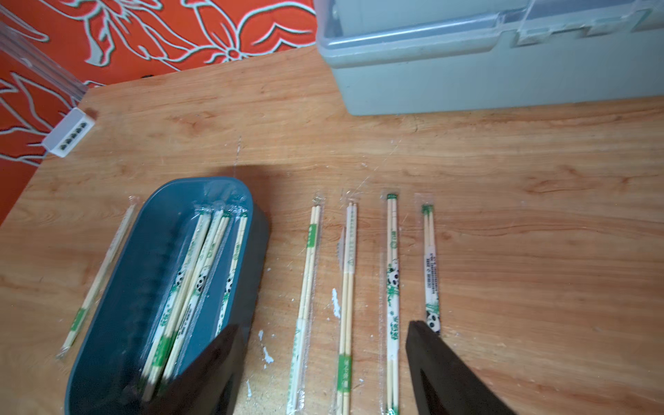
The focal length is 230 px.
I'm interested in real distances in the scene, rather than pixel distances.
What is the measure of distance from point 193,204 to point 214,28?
359mm

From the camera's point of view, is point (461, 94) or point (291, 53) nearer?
point (461, 94)

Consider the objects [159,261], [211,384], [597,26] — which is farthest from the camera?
[159,261]

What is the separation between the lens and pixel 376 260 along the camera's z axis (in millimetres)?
257

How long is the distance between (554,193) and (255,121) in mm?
409

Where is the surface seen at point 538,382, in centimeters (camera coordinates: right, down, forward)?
(17.3, 13.6, 18.8)

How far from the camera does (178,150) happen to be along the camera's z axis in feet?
1.40

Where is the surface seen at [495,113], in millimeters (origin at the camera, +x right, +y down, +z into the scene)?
(209, -101, 284)

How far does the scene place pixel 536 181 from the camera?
24.4cm

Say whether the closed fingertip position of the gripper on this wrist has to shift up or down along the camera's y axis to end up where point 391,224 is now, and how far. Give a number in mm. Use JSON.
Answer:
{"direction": "up", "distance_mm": 27}

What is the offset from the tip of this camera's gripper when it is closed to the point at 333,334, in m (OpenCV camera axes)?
(0.009, 0.077, 0.146)

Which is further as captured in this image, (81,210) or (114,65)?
(114,65)

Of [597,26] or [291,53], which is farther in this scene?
[291,53]

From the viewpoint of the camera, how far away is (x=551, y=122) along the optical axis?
0.860 ft

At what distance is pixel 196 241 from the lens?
0.32m

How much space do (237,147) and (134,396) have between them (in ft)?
1.06

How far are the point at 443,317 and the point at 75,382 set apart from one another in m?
0.37

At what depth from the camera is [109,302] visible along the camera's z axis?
26.1 cm

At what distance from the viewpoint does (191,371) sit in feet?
0.23

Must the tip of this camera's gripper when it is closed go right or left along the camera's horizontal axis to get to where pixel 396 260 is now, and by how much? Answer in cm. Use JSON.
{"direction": "right", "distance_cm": 7.5}

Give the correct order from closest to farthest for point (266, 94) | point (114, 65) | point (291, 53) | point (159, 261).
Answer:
1. point (159, 261)
2. point (266, 94)
3. point (291, 53)
4. point (114, 65)

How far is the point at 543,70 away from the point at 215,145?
44.0 cm

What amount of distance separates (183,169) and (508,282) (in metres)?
0.47

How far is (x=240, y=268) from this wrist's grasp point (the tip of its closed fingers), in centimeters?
15.8

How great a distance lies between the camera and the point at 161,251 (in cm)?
31.3

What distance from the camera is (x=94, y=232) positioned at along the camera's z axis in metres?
0.40

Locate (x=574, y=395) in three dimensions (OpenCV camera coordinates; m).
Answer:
(0.193, 0.139, 0.180)
